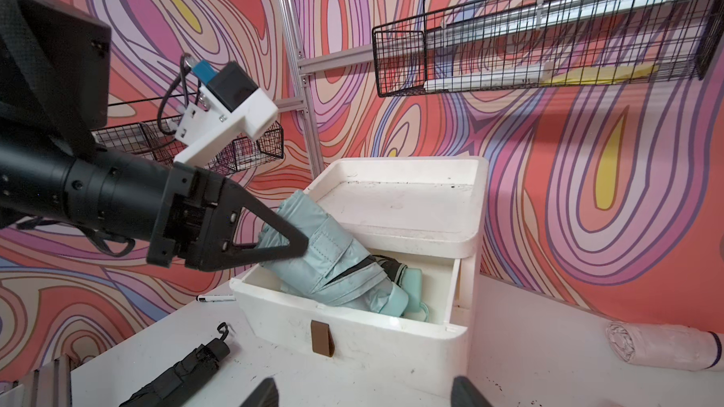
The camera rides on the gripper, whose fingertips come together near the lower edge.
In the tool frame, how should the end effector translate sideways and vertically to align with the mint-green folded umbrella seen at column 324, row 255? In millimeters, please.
left by 41; down by 37
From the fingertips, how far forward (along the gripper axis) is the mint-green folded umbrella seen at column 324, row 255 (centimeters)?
15.3
